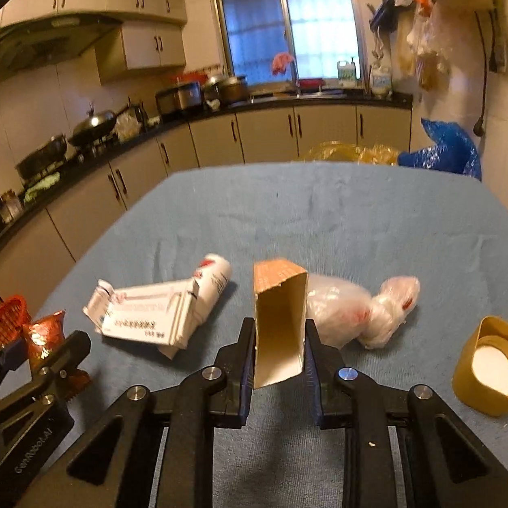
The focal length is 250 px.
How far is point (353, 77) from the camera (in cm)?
145.1
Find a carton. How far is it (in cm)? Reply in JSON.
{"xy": [279, 280], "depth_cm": 10.7}
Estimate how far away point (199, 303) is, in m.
0.185
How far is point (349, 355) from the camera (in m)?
0.166
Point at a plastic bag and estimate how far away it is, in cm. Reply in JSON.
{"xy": [454, 153], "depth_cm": 54.3}
